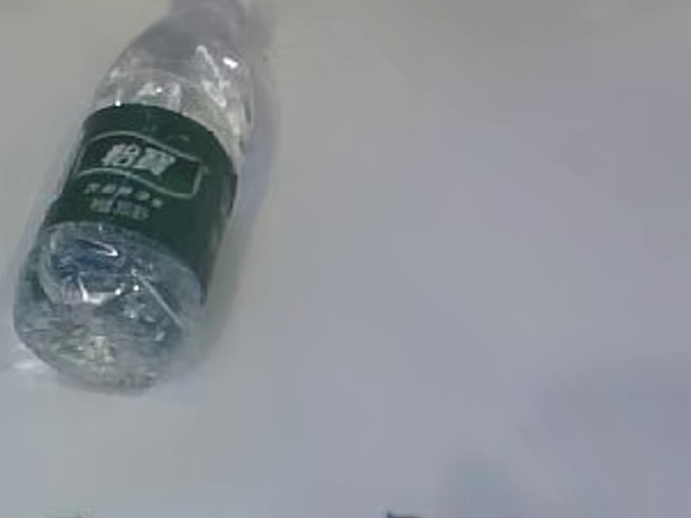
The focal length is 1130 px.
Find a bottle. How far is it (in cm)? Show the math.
Location: (118, 272)
Endpoints: (77, 145), (230, 208)
Size in the image = √((230 - 77)² + (208 - 145)²) = 165 px
Real size ≈ 5.8 cm
Depth = focal length × real size / size in the image = 1130 × 5.8 / 165 = 39.7 cm
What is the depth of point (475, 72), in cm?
46.1
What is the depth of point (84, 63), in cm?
49.2
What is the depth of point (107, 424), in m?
0.391
